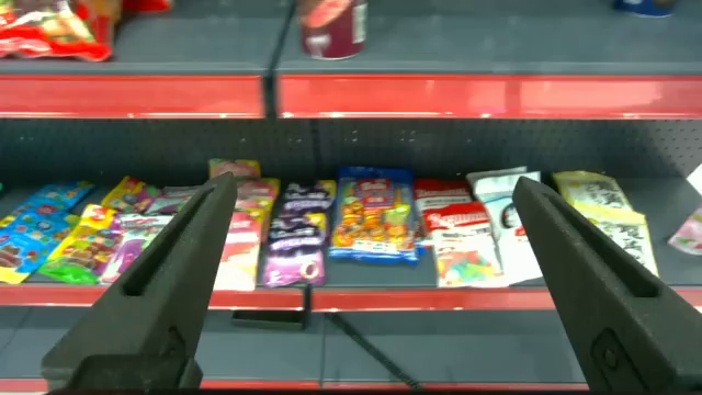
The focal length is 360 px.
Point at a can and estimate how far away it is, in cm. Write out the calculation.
Position in the image: (332, 18)
Edges: (301, 29), (365, 29)
Apparent span = 365 - 301 = 64 px
True span ≈ 6.3 cm
Depth = focal length * true span / apparent span = 360 * 6.3 / 64 = 35.4 cm
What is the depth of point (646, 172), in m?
0.83
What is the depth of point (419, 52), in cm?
36.7
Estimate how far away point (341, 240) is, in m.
0.67
